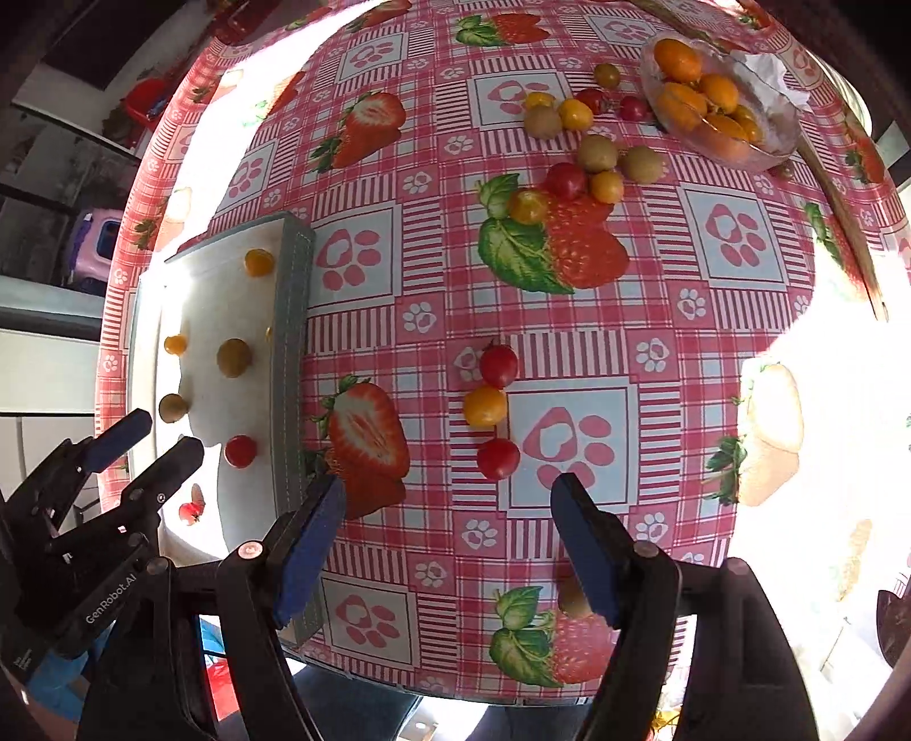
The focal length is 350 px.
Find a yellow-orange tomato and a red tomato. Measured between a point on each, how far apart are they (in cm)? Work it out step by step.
Yellow-orange tomato: at (485, 404), depth ≈ 16.9 cm
Red tomato: at (498, 456), depth ≈ 16.7 cm
Offset in the image plane ≈ 2.6 cm
Depth offset = 16.9 - 16.7 = 0.2 cm
Total distance = √(offset in the image plane² + depth offset²) = √(2.6² + 0.2²) = 2.6 cm
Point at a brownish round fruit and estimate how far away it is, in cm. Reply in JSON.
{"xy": [235, 356], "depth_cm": 20.4}
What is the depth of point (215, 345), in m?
0.234
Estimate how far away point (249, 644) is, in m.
0.043
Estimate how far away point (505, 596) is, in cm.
17.7
